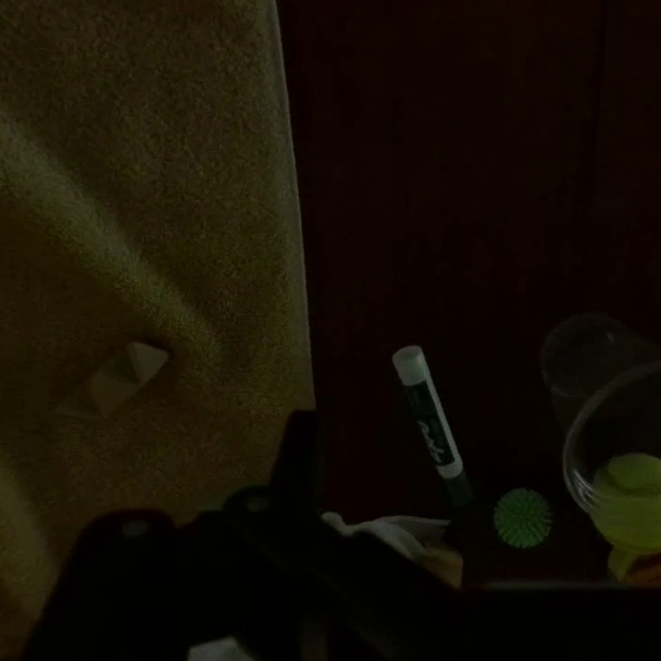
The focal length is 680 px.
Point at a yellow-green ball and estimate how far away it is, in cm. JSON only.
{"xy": [643, 510], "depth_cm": 42.5}
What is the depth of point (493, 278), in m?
0.398
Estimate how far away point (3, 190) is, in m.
0.322
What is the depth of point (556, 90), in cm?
35.7
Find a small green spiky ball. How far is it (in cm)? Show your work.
Position in the image: (524, 516)
Edge pixels: (492, 518), (554, 518)
Size in pixels = 554 - 492 = 62 px
Physical size ≈ 4.1 cm
Depth = focal length × physical size / size in pixels = 680 × 4.1 / 62 = 45.0 cm
